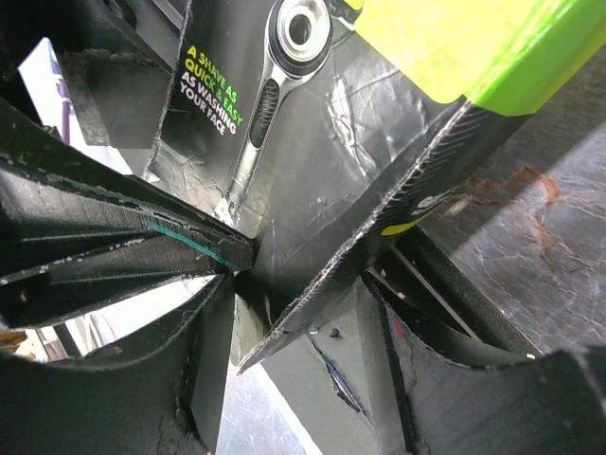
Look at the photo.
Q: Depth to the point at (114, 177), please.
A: About 10.5 centimeters.
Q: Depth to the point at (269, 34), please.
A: About 10.3 centimeters.
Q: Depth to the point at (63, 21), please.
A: About 14.8 centimeters.
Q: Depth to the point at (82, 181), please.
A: About 9.6 centimeters.
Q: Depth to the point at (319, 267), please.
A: About 11.2 centimeters.
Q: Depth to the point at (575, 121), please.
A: About 10.1 centimeters.
